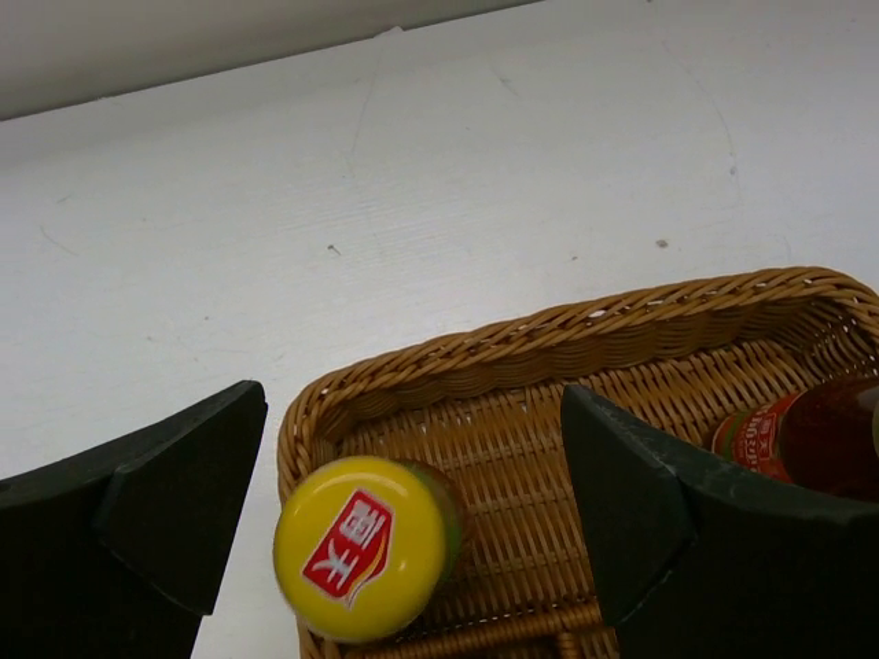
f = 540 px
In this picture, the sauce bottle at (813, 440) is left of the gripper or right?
Right
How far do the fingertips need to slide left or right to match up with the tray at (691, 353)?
15.0 centimeters to the right
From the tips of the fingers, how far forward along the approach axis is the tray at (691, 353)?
10.0 centimeters
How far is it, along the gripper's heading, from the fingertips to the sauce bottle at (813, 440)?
1.1 centimeters
